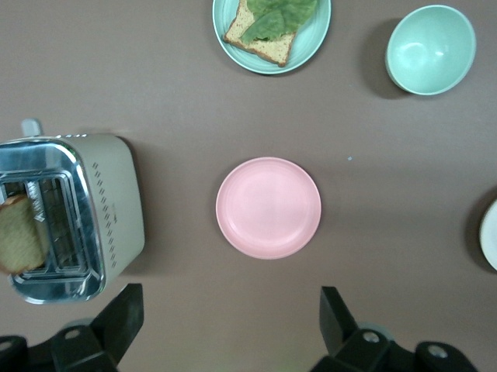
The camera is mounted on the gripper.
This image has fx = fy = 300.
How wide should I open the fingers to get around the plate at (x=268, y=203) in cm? 20.1cm
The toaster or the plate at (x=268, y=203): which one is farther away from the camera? the plate
